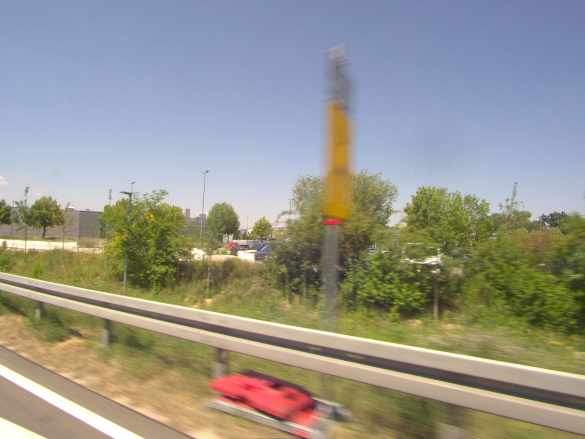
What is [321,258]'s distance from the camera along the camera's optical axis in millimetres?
14794

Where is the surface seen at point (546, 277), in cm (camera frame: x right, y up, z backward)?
(766, -168, -1115)

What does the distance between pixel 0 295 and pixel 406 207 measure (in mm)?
41735

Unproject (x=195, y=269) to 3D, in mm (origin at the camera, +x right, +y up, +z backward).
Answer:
(-4951, -2417, -18038)

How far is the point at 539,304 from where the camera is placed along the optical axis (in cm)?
1139

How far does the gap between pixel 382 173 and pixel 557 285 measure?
2113 centimetres

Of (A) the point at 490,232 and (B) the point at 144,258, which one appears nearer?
(B) the point at 144,258

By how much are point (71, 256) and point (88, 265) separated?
177 cm

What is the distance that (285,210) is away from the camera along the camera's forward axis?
16.5 meters

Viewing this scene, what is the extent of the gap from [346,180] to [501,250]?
12027 millimetres

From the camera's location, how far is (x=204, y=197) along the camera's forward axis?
45.9 m

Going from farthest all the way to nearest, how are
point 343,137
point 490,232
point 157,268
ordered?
point 490,232, point 157,268, point 343,137

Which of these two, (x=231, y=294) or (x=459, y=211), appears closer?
(x=231, y=294)

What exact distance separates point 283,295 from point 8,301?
33.8ft

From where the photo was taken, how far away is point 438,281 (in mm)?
12910

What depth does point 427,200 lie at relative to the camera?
44467 mm

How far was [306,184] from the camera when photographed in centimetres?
3148

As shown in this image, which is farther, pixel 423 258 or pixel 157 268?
pixel 157 268

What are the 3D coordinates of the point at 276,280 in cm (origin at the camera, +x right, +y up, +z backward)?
(-72, -263, -1594)

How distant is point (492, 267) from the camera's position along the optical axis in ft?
41.0

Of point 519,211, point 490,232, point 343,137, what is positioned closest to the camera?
point 343,137

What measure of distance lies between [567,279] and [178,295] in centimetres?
1514

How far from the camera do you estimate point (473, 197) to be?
4582 centimetres
